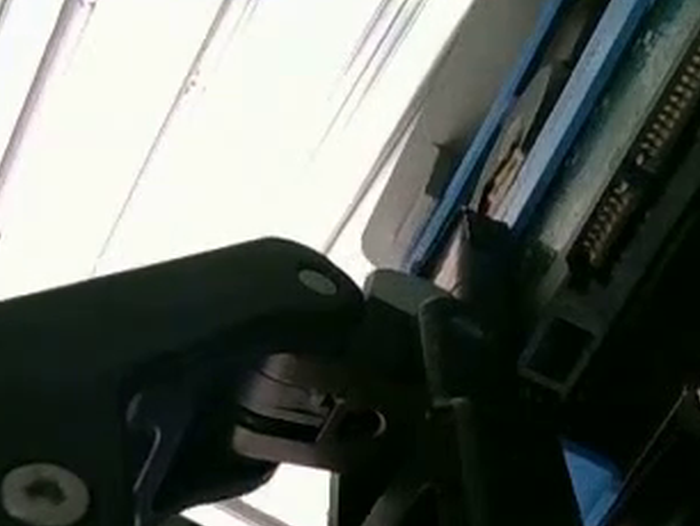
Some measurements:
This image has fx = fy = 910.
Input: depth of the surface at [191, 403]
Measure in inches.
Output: 3.9 in
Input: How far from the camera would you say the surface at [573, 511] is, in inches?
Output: 3.3 in
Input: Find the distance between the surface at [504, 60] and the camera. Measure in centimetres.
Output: 27.0 cm
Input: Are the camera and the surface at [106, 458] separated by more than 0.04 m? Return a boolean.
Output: true
